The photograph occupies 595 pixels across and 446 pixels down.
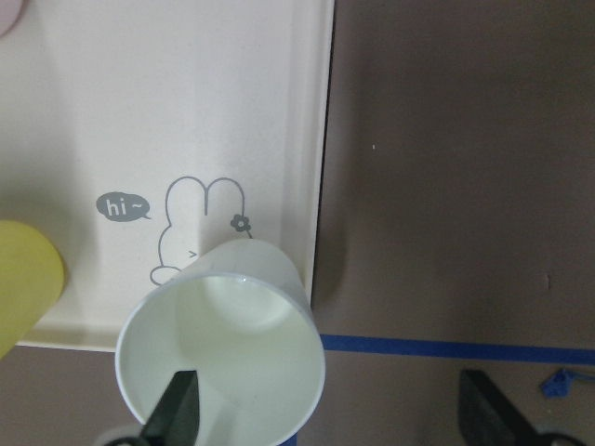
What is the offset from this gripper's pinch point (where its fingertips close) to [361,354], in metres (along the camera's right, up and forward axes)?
(0.023, -0.018, 0.089)

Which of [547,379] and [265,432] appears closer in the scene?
[265,432]

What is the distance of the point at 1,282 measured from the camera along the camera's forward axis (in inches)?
7.15

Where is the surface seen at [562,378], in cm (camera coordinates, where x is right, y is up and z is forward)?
(15.4, -9.0, 25.1)

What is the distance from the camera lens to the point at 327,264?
0.779 ft

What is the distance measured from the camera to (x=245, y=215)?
229 mm

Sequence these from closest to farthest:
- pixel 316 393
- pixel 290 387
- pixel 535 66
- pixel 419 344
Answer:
1. pixel 316 393
2. pixel 290 387
3. pixel 535 66
4. pixel 419 344

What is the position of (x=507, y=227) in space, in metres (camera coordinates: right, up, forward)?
(0.111, -0.001, 0.231)

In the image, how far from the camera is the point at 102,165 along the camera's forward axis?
0.224 m

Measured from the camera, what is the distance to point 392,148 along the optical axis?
222 millimetres

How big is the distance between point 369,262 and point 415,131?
7.3 centimetres

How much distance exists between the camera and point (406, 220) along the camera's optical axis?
0.758 feet

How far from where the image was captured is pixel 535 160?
0.222 metres

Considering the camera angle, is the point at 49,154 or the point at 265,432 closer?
the point at 265,432

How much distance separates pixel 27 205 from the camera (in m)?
0.230

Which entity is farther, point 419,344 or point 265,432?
point 419,344

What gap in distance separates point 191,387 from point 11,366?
7.31 inches

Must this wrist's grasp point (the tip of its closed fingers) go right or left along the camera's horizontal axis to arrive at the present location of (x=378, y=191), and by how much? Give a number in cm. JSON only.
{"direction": "right", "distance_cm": 2.9}

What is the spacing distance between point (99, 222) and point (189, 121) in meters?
0.074

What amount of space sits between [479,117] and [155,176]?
168mm

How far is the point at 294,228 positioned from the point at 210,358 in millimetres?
77

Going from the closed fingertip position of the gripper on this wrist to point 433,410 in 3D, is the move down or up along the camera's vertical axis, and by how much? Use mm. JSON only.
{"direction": "down", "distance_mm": 54}

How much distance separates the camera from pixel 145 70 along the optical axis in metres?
0.212

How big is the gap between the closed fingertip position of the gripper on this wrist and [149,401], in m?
0.073

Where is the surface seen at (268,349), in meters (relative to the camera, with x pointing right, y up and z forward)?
(-0.016, -0.063, 0.218)

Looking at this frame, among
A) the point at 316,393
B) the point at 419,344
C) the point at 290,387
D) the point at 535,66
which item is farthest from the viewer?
the point at 419,344

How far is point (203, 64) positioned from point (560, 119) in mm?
181
